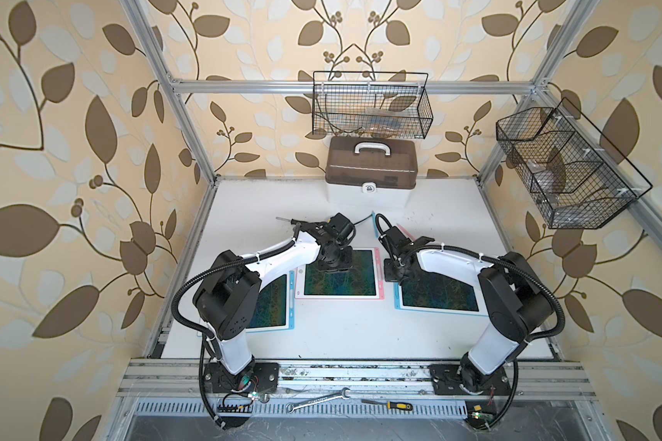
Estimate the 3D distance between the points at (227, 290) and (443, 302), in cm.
67.6
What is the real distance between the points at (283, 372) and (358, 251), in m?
0.436
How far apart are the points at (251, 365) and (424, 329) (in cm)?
51.3
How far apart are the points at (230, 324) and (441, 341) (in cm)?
63.4
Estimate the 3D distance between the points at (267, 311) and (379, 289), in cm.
35.7
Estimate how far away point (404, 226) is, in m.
1.078
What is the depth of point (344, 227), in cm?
71.9
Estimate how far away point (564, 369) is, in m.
0.788
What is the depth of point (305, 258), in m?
0.600
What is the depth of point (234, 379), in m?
0.639
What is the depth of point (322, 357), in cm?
79.9
